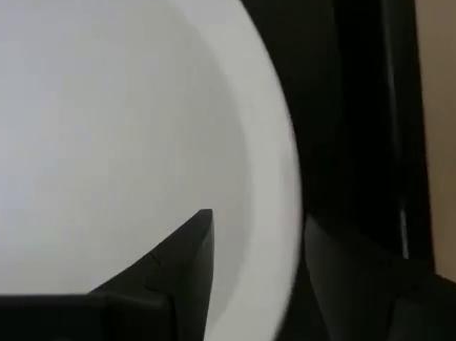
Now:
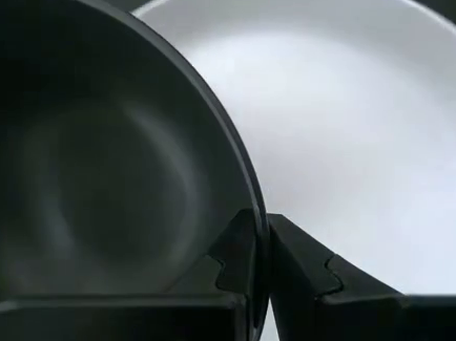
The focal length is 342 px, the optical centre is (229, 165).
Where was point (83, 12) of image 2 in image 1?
out of view
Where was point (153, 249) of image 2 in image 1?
out of view
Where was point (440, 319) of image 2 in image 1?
on the gripper
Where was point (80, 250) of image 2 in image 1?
out of view
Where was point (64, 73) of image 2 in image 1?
out of view
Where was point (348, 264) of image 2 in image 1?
on the gripper
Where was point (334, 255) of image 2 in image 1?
on the gripper
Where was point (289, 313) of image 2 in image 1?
on the gripper
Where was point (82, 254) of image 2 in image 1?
out of view
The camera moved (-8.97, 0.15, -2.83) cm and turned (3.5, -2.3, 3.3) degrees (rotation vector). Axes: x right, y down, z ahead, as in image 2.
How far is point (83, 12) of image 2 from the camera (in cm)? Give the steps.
Match in image 1: out of view, so can't triangulate
Depth ≈ 9.4 cm
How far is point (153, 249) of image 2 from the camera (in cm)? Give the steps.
Match in image 1: out of view, so can't triangulate
Depth ≈ 13.6 cm
